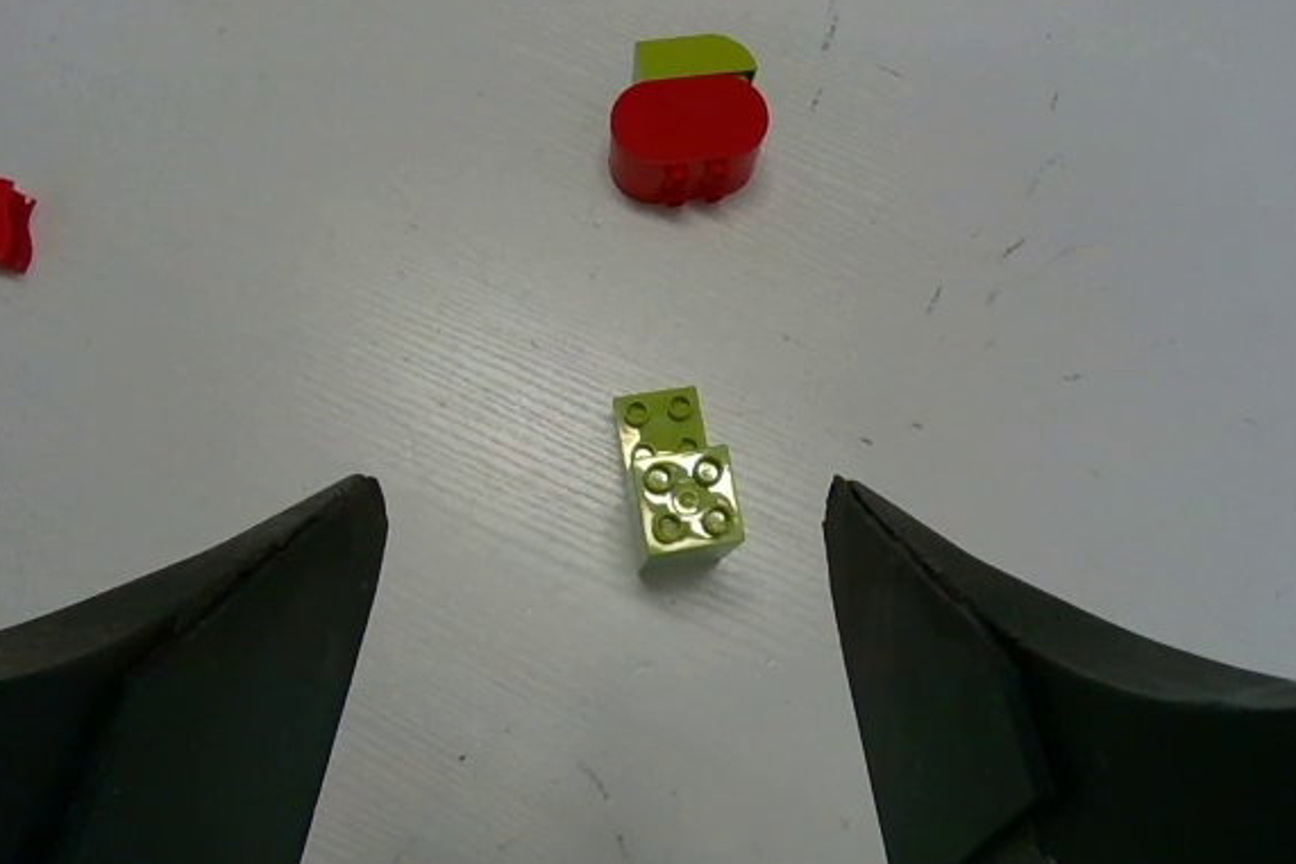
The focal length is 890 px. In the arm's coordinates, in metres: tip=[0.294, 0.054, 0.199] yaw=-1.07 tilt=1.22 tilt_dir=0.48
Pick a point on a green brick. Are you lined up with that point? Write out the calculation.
Green brick: pixel (688, 506)
Spot straight below the gripper: (592, 610)
Offset right in the picture ≈ 0.029 m
Offset up in the picture ≈ 0.026 m
Picture right, in the arm's axes = (cos(yaw), sin(yaw)) = (cos(-1.07), sin(-1.07)) = (0.480, -0.877)
Picture up, in the arm's axes = (-sin(yaw), cos(yaw)) = (0.877, 0.480)
Move = offset right × picture right + offset up × picture up = 0.029 × (0.480, -0.877) + 0.026 × (0.877, 0.480) = (0.037, -0.013) m
Goal = tip + move = (0.294, 0.054) + (0.037, -0.013) = (0.331, 0.041) m
Distance to move = √(0.037² + (-0.013)²) = 0.039 m
Lined up (within 0.02 m)? 0.039 ≥ 0.02, so no
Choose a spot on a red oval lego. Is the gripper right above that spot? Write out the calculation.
Red oval lego: pixel (688, 137)
Spot straight below the gripper: (592, 610)
Offset right in the picture ≈ 0.033 m
Offset up in the picture ≈ 0.178 m
Picture right, in the arm's axes = (cos(yaw), sin(yaw)) = (cos(-1.07), sin(-1.07)) = (0.480, -0.877)
Picture up, in the arm's axes = (-sin(yaw), cos(yaw)) = (0.877, 0.480)
Move = offset right × picture right + offset up × picture up = 0.033 × (0.480, -0.877) + 0.178 × (0.877, 0.480) = (0.172, 0.056) m
Goal = tip + move = (0.294, 0.054) + (0.172, 0.056) = (0.466, 0.110) m
Distance to move = √(0.172² + 0.056²) = 0.181 m
Lined up (within 0.02 m)? 0.181 ≥ 0.02, so no
